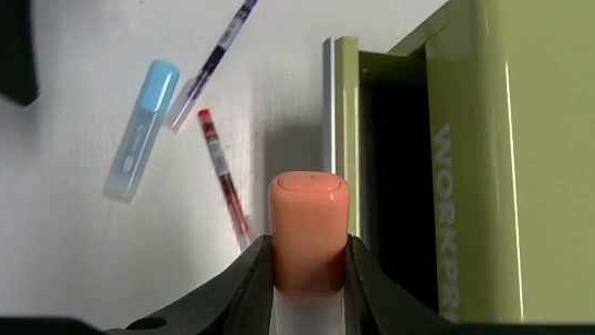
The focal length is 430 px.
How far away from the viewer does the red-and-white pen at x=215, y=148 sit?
The depth is 14.4 inches.
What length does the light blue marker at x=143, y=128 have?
Probably 4.7 inches.
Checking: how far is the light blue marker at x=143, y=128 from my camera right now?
Approximately 13.7 inches.
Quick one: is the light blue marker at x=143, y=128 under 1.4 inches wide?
Yes.
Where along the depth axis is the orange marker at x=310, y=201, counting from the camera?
Its depth is about 5.0 inches.
